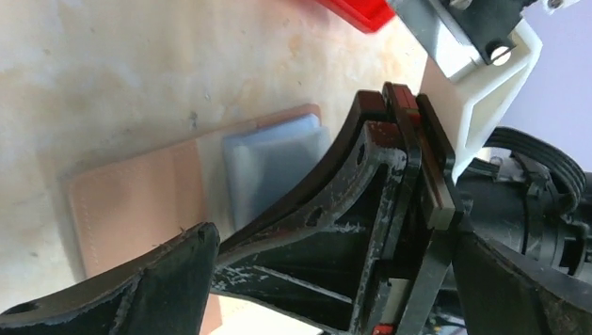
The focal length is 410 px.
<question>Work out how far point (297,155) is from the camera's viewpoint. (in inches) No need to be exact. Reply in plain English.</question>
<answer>Point (297,155) appears at a camera distance of 10 in.</answer>
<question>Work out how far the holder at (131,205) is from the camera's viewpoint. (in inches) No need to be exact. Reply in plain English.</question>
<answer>The holder at (131,205) appears at a camera distance of 7 in.</answer>
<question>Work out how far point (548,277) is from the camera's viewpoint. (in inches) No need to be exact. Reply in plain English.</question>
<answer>Point (548,277) appears at a camera distance of 3 in.</answer>
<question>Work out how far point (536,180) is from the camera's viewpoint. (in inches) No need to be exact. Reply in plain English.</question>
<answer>Point (536,180) appears at a camera distance of 6 in.</answer>
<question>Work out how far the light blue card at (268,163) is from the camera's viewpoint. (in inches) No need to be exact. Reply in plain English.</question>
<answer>The light blue card at (268,163) appears at a camera distance of 9 in.</answer>
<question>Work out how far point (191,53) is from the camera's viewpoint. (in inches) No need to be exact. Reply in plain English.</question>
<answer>Point (191,53) appears at a camera distance of 8 in.</answer>
